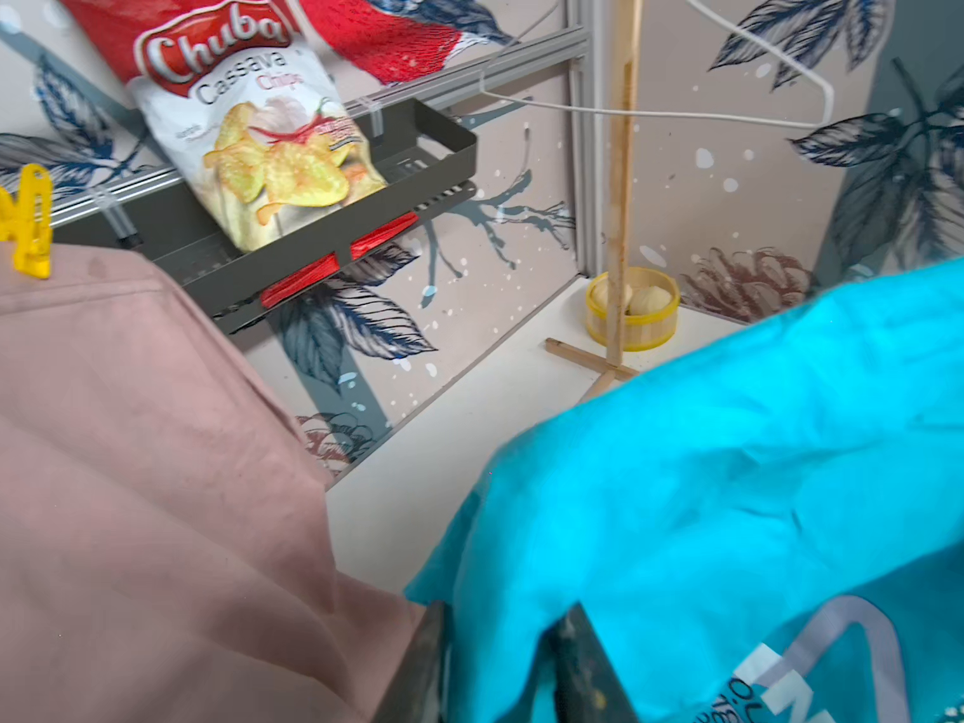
Query: Based on the hand-eye camera, up or down to aim at the yellow clothespin? Use a full sentence.
Result: As shown by the wrist cam, the gripper reaches the yellow clothespin in aim by moving up.
Query: Would the yellow clothespin remain out ahead of the end effector after it moves 0.2 m forward? True or false?
Result: False
Query: Which direction, left or right, aligns the end effector with the yellow clothespin? Use a full sentence.
Result: With the gripper as reference, the yellow clothespin sits to the left.
